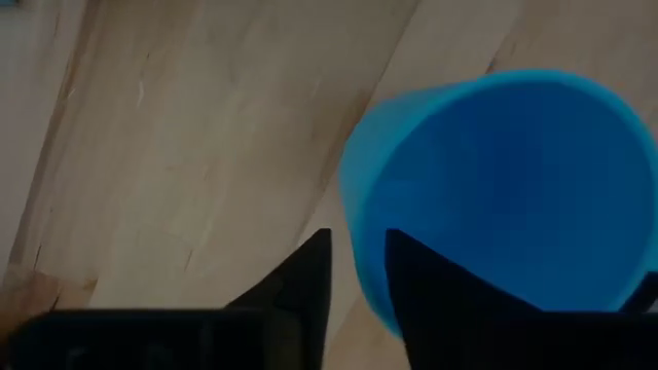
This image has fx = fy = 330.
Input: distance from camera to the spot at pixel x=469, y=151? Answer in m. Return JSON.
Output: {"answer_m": 0.16}
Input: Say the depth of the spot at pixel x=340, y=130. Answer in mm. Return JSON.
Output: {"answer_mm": 183}
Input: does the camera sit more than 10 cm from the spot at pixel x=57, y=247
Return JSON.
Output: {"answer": true}
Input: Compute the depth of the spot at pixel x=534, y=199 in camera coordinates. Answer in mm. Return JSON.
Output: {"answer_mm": 129}
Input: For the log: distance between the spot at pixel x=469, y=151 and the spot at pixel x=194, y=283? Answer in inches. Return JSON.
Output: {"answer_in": 7}
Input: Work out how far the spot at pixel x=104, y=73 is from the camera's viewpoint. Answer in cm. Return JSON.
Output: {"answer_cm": 17}
